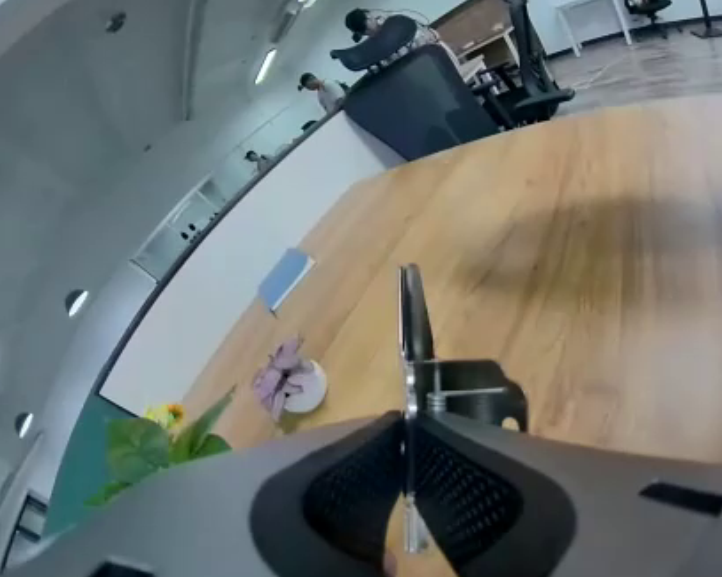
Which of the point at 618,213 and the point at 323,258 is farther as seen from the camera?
the point at 323,258

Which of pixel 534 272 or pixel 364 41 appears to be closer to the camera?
pixel 534 272

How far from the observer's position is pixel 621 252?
0.531 feet

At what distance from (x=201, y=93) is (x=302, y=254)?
17.193 ft

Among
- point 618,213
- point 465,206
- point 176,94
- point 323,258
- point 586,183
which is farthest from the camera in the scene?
point 176,94

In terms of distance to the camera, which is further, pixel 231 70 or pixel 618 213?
pixel 231 70

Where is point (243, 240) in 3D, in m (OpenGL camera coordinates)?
(-0.326, 0.130, -0.716)

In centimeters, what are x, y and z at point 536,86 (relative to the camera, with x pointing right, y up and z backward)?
(91.1, 109.3, -102.2)

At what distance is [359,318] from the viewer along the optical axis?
0.359m

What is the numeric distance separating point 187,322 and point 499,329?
72.9cm

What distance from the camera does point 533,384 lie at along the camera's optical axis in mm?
163

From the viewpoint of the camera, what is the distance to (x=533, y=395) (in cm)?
15.8

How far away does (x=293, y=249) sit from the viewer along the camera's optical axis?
0.724 meters

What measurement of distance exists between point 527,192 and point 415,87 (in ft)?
2.757

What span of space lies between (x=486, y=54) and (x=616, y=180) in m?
4.216

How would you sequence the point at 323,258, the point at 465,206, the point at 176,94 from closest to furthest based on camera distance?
the point at 465,206 → the point at 323,258 → the point at 176,94

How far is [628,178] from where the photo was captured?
0.187 meters

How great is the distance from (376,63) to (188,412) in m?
1.195

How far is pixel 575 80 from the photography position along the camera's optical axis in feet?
5.933

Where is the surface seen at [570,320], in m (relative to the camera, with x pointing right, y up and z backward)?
(0.160, -0.026, -0.168)

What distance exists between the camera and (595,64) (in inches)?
69.89

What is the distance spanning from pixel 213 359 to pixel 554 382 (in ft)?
2.442

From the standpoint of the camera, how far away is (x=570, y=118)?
1.032ft
